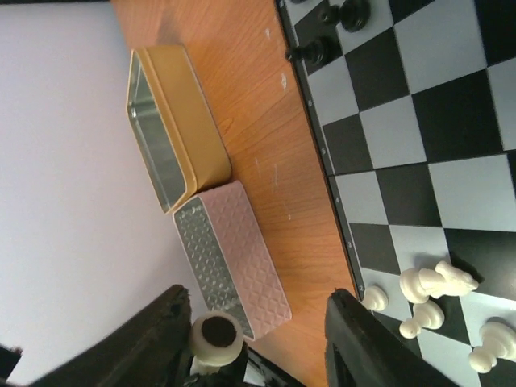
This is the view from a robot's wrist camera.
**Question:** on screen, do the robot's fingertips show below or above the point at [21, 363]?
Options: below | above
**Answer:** above

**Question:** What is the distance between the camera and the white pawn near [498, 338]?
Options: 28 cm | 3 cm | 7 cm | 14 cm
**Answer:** 14 cm

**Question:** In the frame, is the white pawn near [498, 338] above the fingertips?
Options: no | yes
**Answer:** no

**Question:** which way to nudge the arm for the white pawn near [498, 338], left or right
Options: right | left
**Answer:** right

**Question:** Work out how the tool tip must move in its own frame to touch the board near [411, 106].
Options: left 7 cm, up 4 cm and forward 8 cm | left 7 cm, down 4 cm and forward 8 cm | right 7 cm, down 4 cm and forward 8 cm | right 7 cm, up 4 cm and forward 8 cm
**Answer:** right 7 cm, up 4 cm and forward 8 cm

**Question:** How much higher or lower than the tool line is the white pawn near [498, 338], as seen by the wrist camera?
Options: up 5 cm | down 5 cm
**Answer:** down 5 cm

